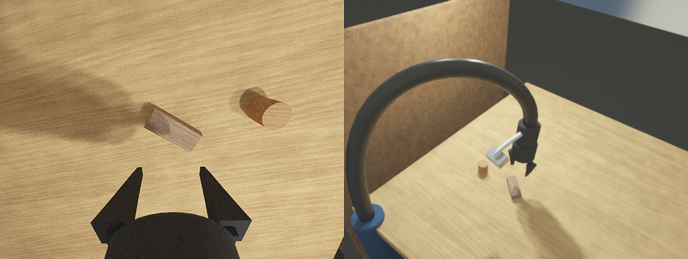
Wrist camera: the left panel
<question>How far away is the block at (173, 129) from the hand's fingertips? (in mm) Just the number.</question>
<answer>73</answer>
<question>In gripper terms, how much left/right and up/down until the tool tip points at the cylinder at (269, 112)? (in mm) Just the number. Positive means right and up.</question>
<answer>[+124, +43]</answer>
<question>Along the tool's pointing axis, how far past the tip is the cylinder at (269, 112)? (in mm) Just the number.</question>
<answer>54</answer>
